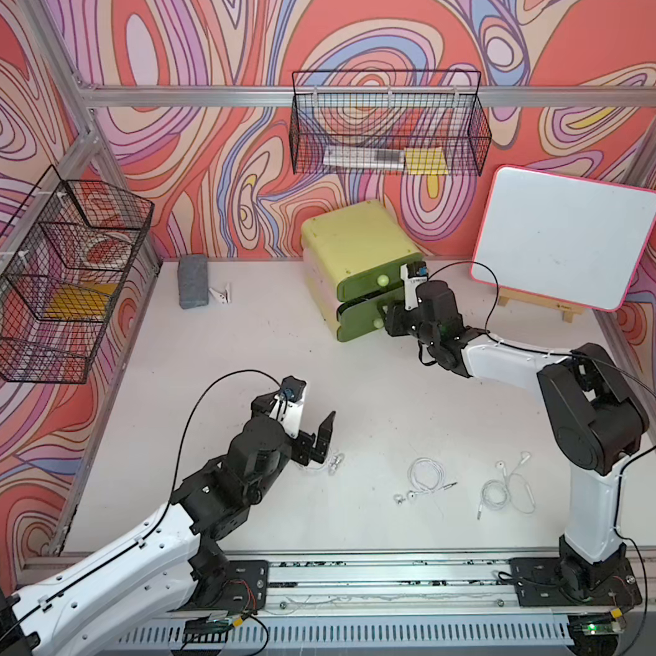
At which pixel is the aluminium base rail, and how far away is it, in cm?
(392, 605), 74.1 cm
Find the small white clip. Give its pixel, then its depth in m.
(224, 296), 1.116 m
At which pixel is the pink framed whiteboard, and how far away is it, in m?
(578, 241), 1.073 m
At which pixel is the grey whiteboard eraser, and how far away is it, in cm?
(193, 284), 113.7 cm
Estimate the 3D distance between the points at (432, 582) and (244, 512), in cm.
37.8
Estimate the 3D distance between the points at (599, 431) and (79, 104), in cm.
104.7
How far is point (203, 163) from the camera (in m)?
1.043
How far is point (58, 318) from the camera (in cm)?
76.1
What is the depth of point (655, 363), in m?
1.009
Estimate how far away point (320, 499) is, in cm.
84.4
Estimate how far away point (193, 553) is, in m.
0.561
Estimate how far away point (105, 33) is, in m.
0.830
